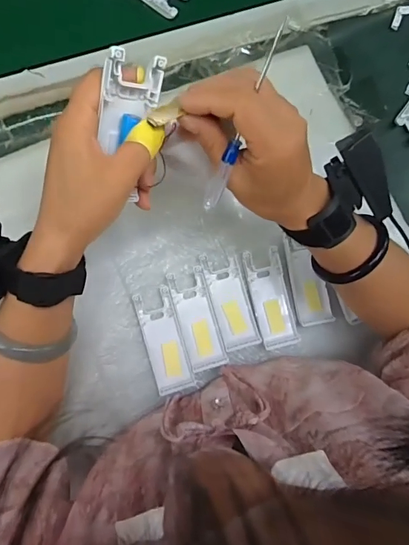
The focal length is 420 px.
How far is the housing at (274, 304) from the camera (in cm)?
44.4
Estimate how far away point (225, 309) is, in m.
0.439
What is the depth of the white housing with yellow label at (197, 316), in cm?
43.4
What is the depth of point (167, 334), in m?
0.429
